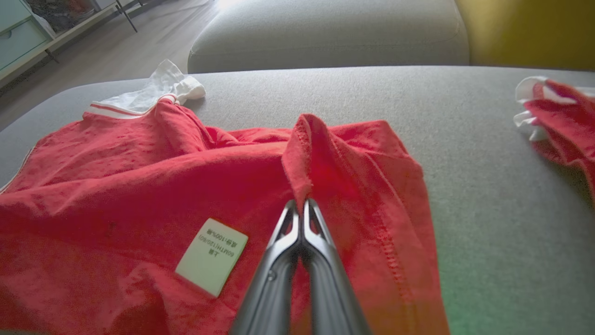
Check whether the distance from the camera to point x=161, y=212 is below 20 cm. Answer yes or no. Yes.
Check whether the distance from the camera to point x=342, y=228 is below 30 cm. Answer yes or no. Yes.
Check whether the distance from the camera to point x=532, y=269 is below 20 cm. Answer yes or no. Yes.
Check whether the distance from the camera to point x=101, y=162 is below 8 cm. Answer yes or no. No.
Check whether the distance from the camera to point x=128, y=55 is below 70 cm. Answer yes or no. No.
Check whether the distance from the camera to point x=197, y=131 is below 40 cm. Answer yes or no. Yes.
